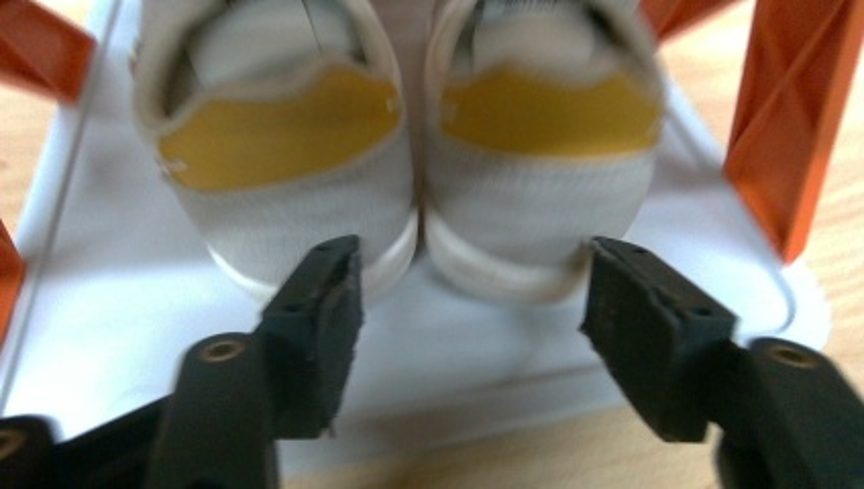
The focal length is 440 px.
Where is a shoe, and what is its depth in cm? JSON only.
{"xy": [545, 82], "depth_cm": 8.1}
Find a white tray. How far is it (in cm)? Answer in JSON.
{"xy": [475, 369], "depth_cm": 12.3}
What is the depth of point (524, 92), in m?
0.08
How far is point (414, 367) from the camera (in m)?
0.12
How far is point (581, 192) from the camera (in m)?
0.09
